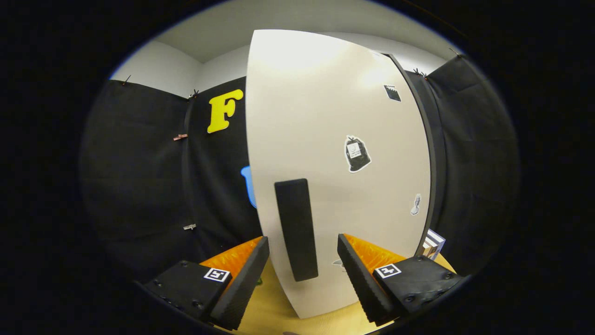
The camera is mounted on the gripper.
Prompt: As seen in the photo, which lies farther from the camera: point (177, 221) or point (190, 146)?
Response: Point (190, 146).

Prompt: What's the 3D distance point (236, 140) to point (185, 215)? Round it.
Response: Around 65 cm.

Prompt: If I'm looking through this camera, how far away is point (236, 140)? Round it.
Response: Around 81 cm.

